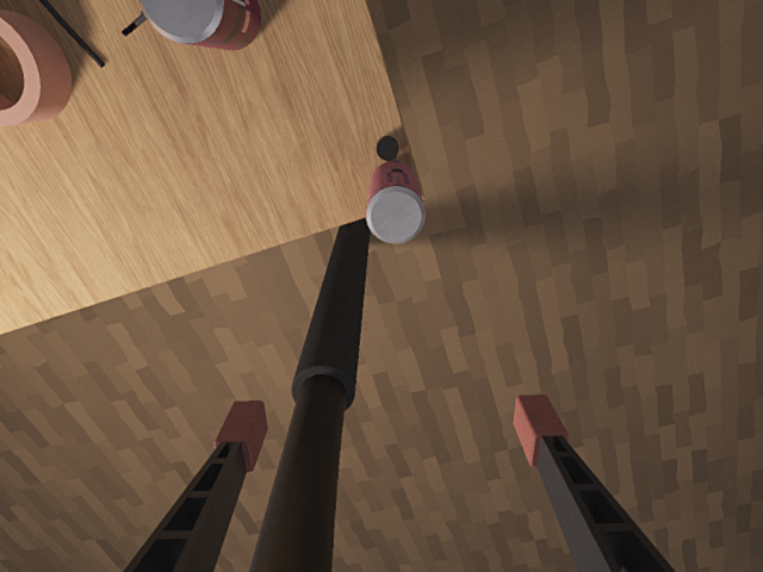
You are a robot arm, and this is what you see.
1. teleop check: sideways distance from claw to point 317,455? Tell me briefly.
Roughly 6.9cm left for point 317,455.
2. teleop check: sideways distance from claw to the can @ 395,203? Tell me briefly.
Roughly 0.9cm right for the can @ 395,203.
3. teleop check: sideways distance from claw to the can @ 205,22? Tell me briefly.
Roughly 13.9cm left for the can @ 205,22.
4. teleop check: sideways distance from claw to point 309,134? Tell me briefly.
Roughly 8.4cm left for point 309,134.
